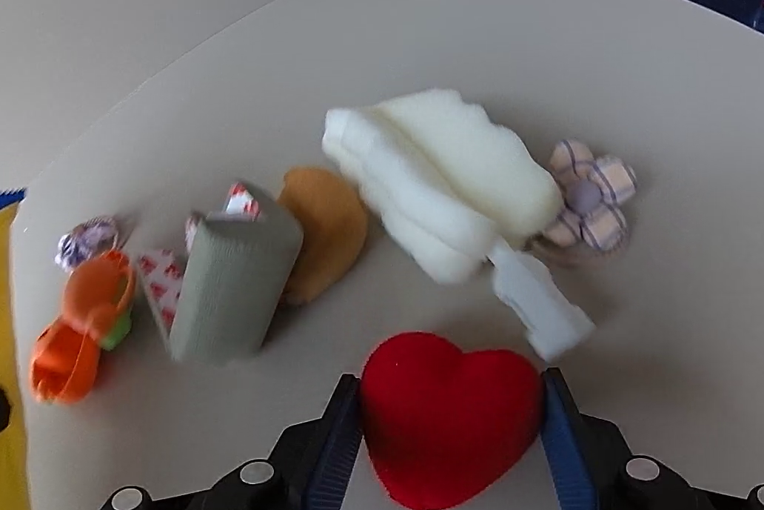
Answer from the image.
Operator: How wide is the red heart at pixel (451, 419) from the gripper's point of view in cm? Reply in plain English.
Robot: The true width of the red heart at pixel (451, 419) is 4 cm.
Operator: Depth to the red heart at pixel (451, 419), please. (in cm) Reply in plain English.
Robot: The estimated depth of the red heart at pixel (451, 419) from the camera is 10 cm.
